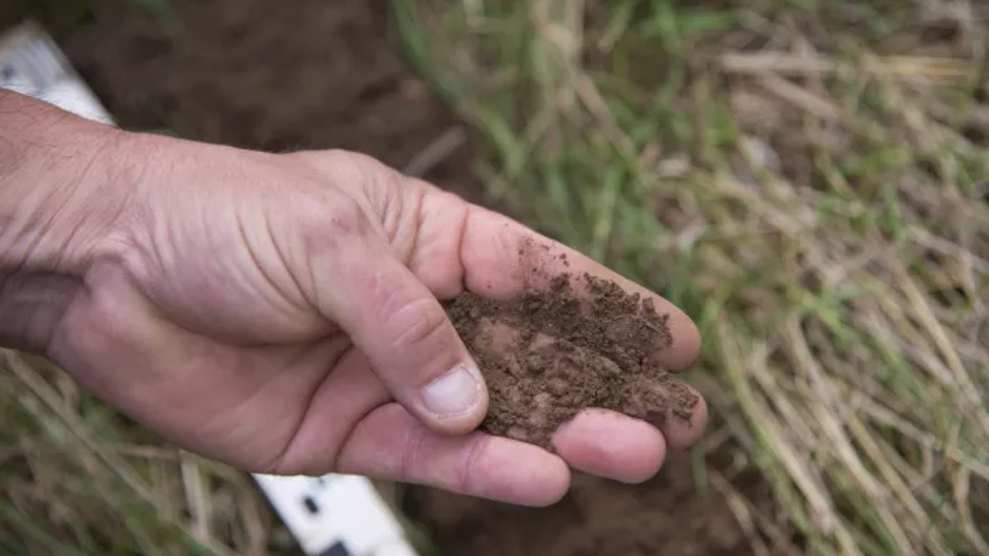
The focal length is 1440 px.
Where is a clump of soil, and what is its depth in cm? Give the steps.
Position in the image: (568, 354)
Edges: (462, 337), (697, 397)
Size in the image = sqrt((697 - 462)^2 + (397 - 337)^2) = 243 px
Physical size ≈ 6.3 cm
Depth = focal length * physical size / size in the image = 1440 * 6.3 / 243 = 37.3 cm
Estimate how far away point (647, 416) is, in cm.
37.0
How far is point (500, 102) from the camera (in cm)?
50.3
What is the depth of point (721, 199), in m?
0.483
